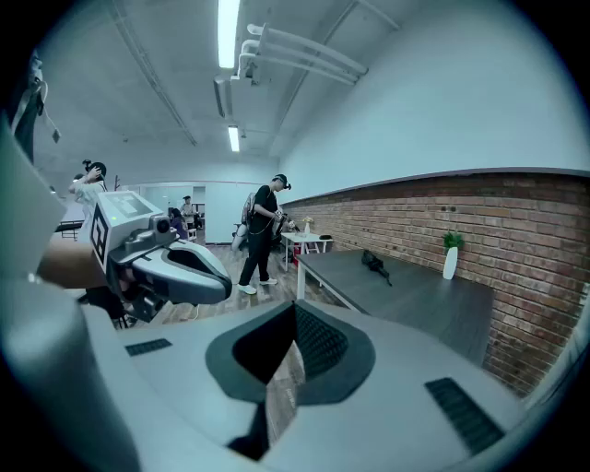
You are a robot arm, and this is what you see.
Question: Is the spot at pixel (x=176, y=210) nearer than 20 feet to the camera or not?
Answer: yes

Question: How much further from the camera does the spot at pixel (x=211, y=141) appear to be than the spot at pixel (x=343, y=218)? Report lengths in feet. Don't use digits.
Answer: six feet

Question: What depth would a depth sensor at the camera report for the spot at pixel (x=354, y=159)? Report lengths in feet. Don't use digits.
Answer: five feet

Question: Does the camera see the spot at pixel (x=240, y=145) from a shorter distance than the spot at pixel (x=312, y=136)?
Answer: no

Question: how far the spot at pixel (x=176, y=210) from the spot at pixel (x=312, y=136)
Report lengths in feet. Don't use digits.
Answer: twelve feet

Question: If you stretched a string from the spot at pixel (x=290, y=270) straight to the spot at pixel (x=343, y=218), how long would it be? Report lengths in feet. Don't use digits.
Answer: five feet

